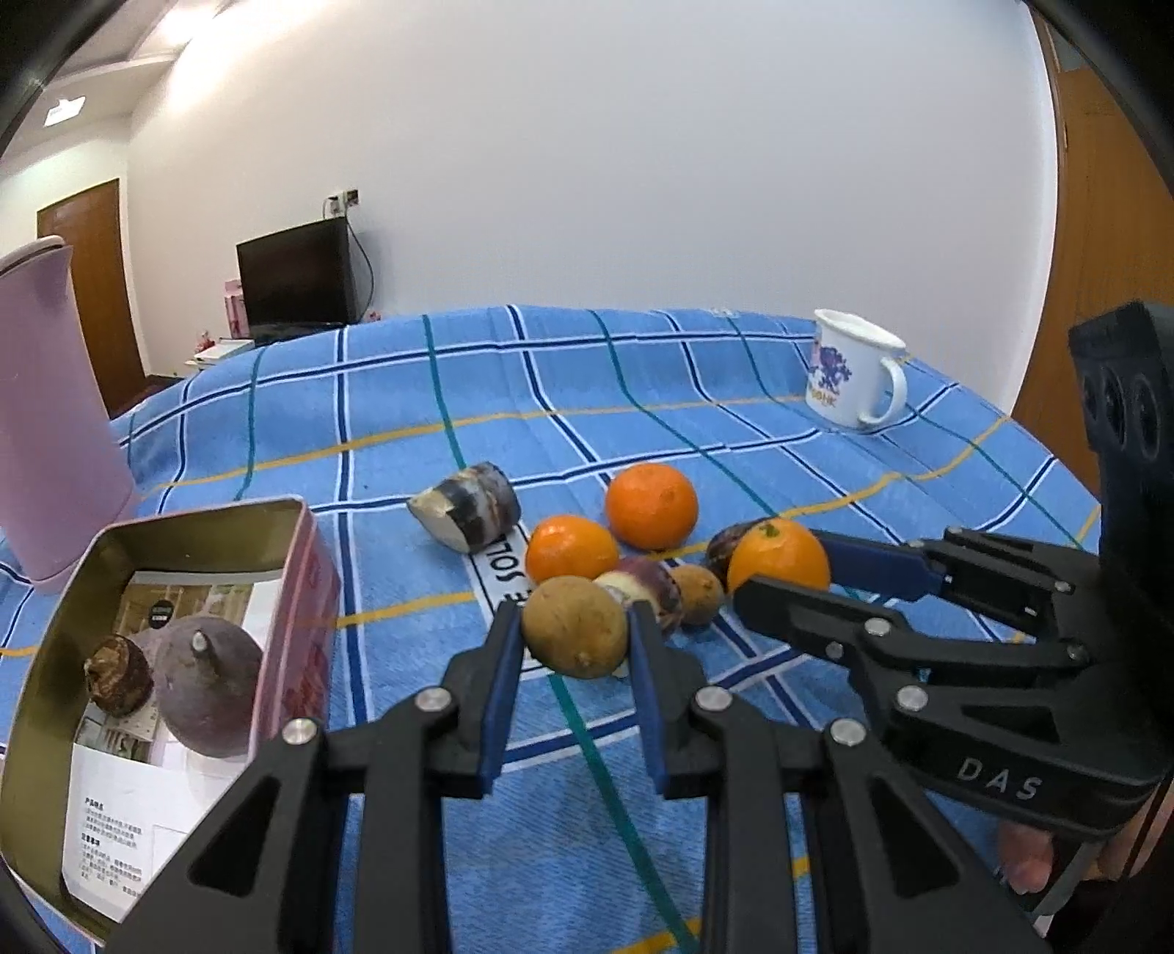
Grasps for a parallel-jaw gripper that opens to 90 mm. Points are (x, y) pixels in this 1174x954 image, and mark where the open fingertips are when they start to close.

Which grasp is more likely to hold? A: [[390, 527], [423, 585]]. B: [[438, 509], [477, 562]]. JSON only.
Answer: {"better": "B", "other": "slips"}

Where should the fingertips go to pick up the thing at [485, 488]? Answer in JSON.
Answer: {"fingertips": [[403, 506], [548, 542]]}

